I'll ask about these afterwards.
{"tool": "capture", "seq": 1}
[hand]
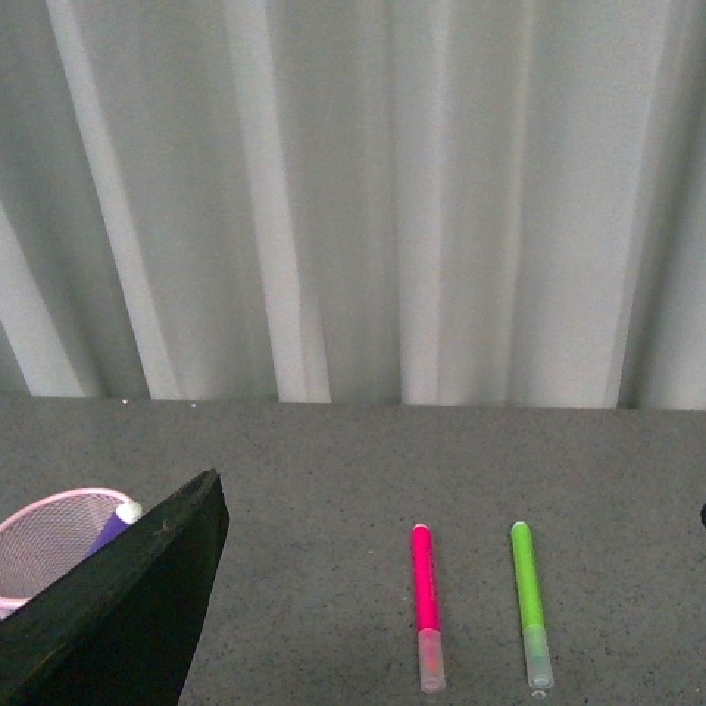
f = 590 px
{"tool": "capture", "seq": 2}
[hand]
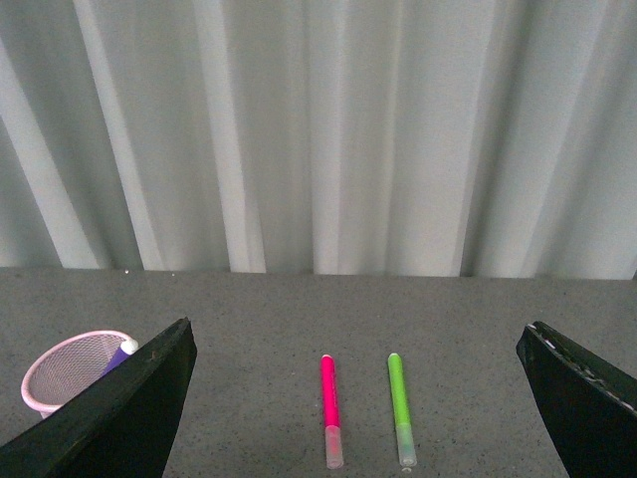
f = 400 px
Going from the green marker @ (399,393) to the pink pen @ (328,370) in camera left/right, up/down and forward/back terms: 7.6 centimeters to the left, 1.6 centimeters up and 2.8 centimeters forward.
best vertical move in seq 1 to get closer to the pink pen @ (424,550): down
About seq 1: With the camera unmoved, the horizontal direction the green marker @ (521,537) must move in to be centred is left.
